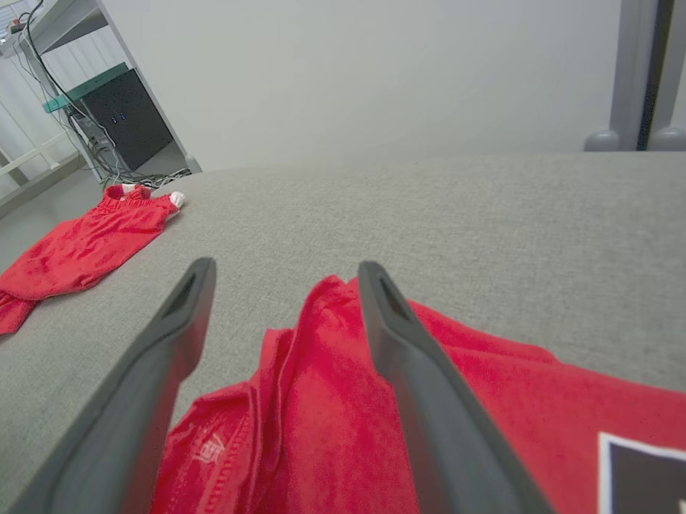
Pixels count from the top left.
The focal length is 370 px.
Depth estimate for the spot at pixel (431, 256), please. Answer in a sentence.
The distance from the camera to the spot at pixel (431, 256) is 24.2 centimetres.
Which of the spot at pixel (562, 352) or the spot at pixel (2, 247) is the shorter distance from the camera? Answer in a sentence.
The nearer to the camera, of the spot at pixel (562, 352) and the spot at pixel (2, 247), is the spot at pixel (562, 352).
depth check: the spot at pixel (54, 248) vs the spot at pixel (547, 69), which is farther
Answer in a sentence.
Out of the spot at pixel (54, 248) and the spot at pixel (547, 69), the one further from the camera is the spot at pixel (547, 69).
For this image, determine the depth of the spot at pixel (341, 275). Answer in a sentence.
The spot at pixel (341, 275) lies at roughly 25.0 centimetres from the camera.
What's the z-distance of the spot at pixel (473, 304) from the camera? Answer in a sentence.
The camera is separated from the spot at pixel (473, 304) by 20.4 centimetres.
Distance of the spot at pixel (2, 247) relative to the spot at pixel (473, 304)? Answer in a sentence.
A string stretched from the spot at pixel (473, 304) to the spot at pixel (2, 247) would measure 244.0 centimetres.
Distance from the spot at pixel (562, 352) to the spot at pixel (547, 69)? Answer in a sentence.
The estimated distance from the spot at pixel (562, 352) to the spot at pixel (547, 69) is 47.2 centimetres.
